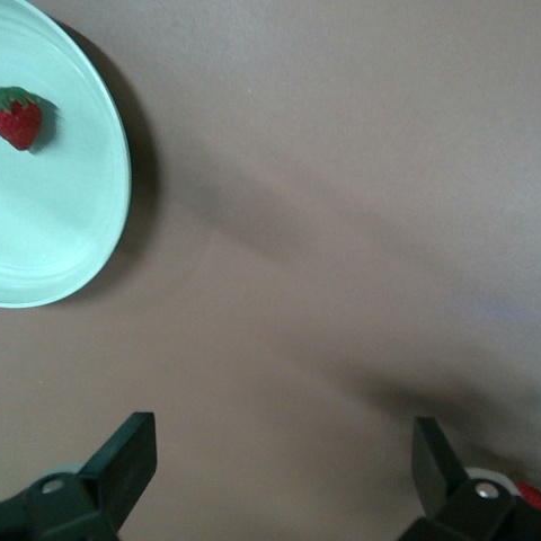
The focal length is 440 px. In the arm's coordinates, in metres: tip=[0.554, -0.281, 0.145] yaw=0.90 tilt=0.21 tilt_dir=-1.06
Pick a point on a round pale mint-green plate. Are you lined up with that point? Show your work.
Round pale mint-green plate: at (85, 241)
Where the gripper would land: (314, 304)
Gap right in the image ≈ -0.156 m
Gap up in the image ≈ 0.047 m
Image right, in the arm's axes = (cos(yaw), sin(yaw)) = (cos(0.90), sin(0.90)) = (0.622, 0.783)
Image up, in the arm's axes = (-sin(yaw), cos(yaw)) = (-0.783, 0.622)
Move = gap right * image right + gap up * image up = -0.156 * (0.622, 0.783) + 0.047 * (-0.783, 0.622) = (-0.134, -0.093) m
New position = tip + move = (0.554, -0.281) + (-0.134, -0.093) = (0.420, -0.374) m
Length of the move = sqrt((-0.134)^2 + (-0.093)^2) = 0.163 m
Lined up (within 0.02 m)? 0.163 >= 0.02, so no
